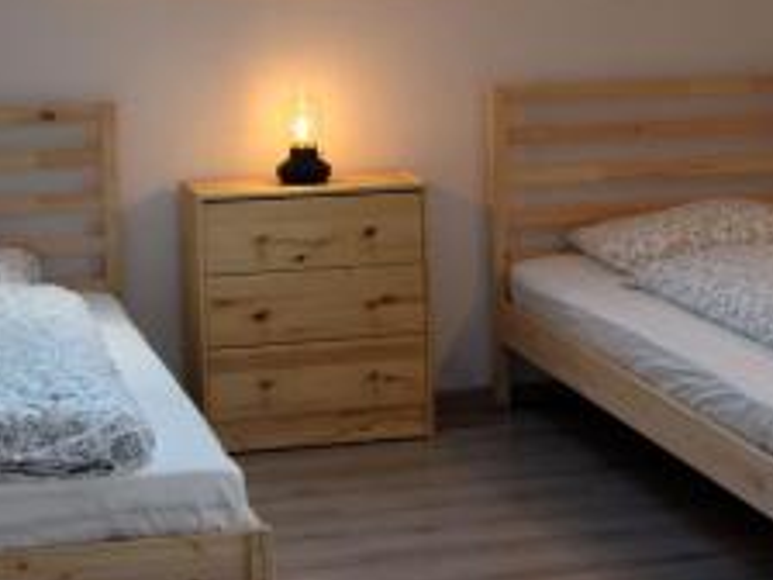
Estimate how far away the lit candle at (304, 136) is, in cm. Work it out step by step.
Edge pixels: (304, 96), (304, 186)
Actual size ~ 23.6 cm
Size in the image = 186 - 96 = 90 px
Focal length ~ 1970 px
Distance = focal length * actual size / size in the image = 1970 * 23.6 / 90 = 516.6 cm
